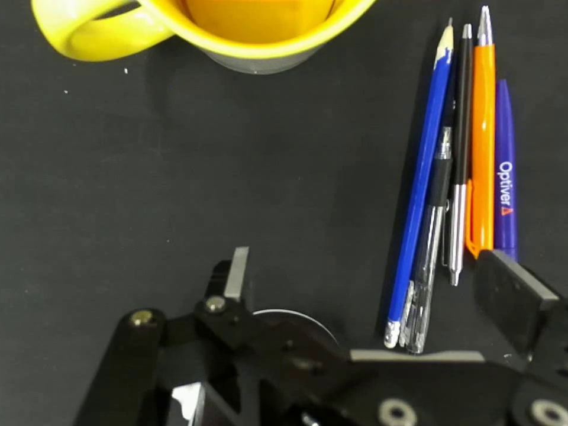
Input: Determine whether pixel (158, 149) is positioned at a distance of less than 0.42m from the camera.
Output: Yes.
Input: how far away is the blue pencil at pixel (422, 174) from the camera in this shot
(Unit: m)
Output: 0.214m.
Input: Pixel (191, 374) nearer to the lens than pixel (355, 194)?
Output: Yes.
Input: From the camera's point of view, is pixel (541, 305) or pixel (215, 214) farther away?
Output: Pixel (215, 214).
Input: How far does pixel (35, 313) sit from the blue pencil at pixel (422, 174) in m?
Output: 0.228m.
